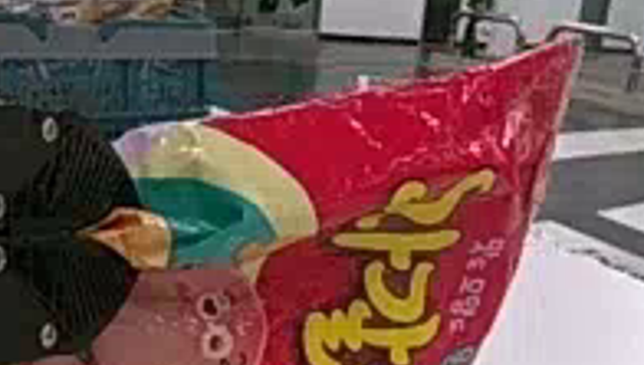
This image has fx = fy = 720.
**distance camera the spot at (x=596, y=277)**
approximately 577 millimeters

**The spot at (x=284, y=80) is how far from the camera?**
approximately 6775 millimeters

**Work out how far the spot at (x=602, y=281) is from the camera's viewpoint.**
approximately 572 millimeters

